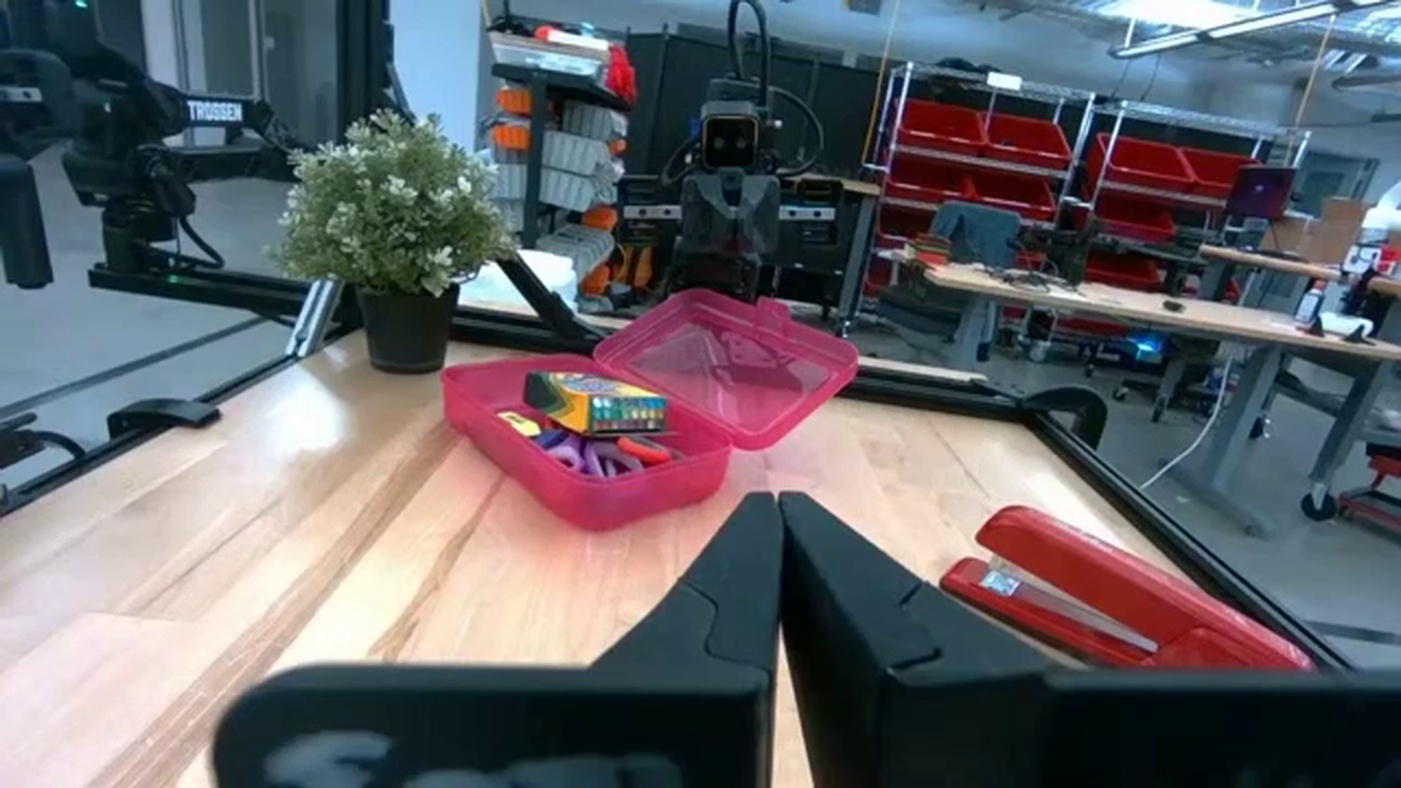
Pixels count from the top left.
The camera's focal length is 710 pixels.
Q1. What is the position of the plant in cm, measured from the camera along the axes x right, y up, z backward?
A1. (-24.3, 13.7, -55.2)

